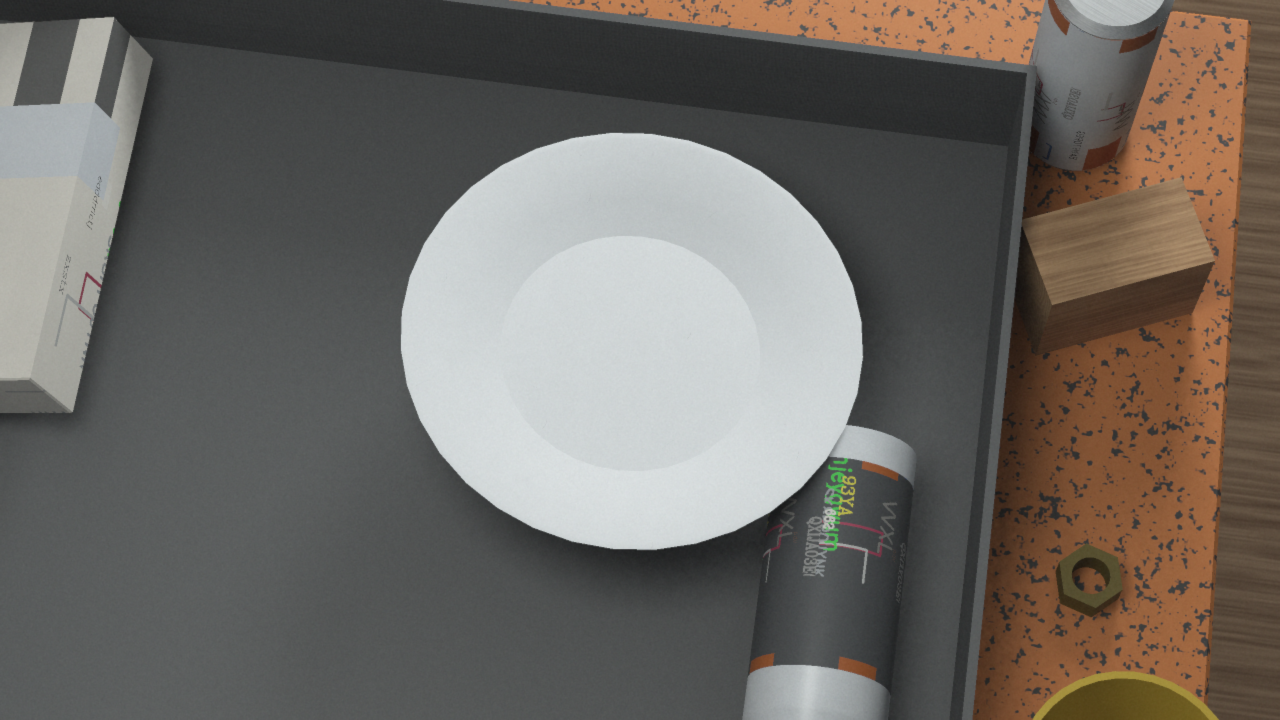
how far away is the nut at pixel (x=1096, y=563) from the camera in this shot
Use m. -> About 1.33 m
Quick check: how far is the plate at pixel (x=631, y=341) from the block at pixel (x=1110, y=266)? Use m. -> About 0.21 m
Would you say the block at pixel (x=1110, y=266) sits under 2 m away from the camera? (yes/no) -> Yes
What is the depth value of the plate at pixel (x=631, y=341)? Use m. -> About 1.32 m
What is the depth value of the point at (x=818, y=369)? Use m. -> About 1.31 m
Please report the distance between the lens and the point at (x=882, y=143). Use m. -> About 1.41 m
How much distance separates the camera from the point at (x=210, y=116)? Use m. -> About 1.41 m
